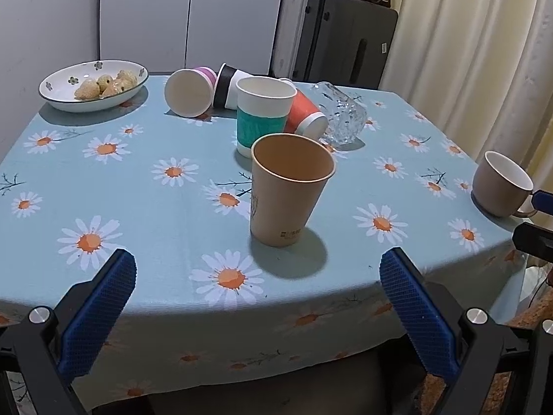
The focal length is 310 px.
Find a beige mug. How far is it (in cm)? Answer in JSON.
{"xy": [500, 190], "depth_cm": 33.9}
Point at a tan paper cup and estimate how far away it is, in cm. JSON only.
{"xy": [289, 195], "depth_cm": 23.8}
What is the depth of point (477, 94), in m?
0.880
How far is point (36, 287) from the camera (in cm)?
19.2
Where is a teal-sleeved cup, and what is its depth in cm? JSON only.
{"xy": [264, 121], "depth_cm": 36.0}
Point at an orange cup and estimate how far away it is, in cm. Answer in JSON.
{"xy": [305, 116], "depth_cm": 41.3}
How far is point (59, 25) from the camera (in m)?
0.929
